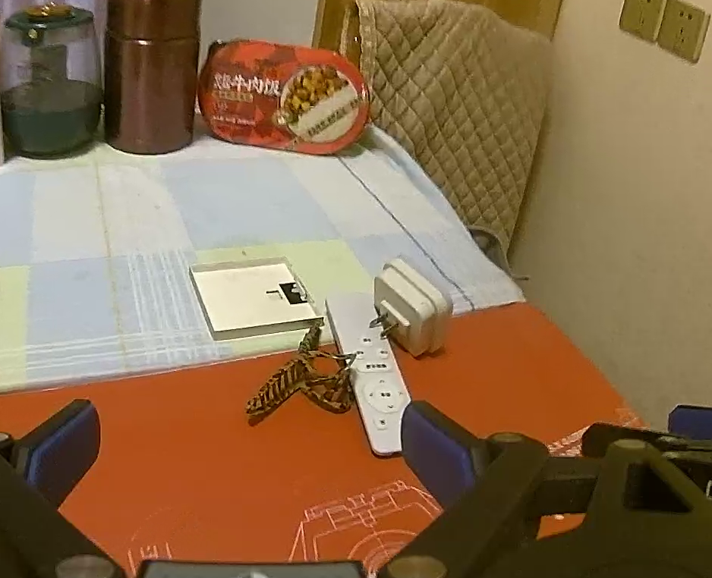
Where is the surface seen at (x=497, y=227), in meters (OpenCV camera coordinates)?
(0.266, -0.112, 1.033)

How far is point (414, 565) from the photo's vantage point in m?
0.064

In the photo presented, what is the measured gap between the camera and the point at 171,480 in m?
0.304

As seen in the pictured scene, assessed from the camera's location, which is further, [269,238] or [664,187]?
[664,187]

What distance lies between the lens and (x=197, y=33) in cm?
57.5

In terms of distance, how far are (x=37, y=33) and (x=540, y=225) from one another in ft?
3.080

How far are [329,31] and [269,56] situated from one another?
0.158 m

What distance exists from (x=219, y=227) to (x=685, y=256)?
750 millimetres

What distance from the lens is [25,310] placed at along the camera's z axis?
37.5 cm

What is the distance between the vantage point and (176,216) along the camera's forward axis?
0.518 metres

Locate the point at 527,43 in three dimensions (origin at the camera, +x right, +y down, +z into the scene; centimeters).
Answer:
(30.2, -40.3, 86.1)

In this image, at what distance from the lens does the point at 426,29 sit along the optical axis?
762mm

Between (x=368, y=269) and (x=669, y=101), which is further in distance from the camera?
(x=669, y=101)

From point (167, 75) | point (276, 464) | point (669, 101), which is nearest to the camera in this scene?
point (276, 464)

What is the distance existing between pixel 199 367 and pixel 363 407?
0.380ft

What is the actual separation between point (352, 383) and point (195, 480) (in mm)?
128

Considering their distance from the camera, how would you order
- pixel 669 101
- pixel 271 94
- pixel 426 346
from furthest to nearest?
1. pixel 669 101
2. pixel 271 94
3. pixel 426 346

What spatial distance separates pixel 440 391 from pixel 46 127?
0.483 m

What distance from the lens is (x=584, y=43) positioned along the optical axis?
911mm

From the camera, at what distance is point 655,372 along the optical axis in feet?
2.972

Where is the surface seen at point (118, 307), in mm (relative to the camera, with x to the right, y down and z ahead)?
(-179, 15, 404)

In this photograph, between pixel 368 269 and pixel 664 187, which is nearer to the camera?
pixel 368 269

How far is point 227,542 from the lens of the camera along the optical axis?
281 mm
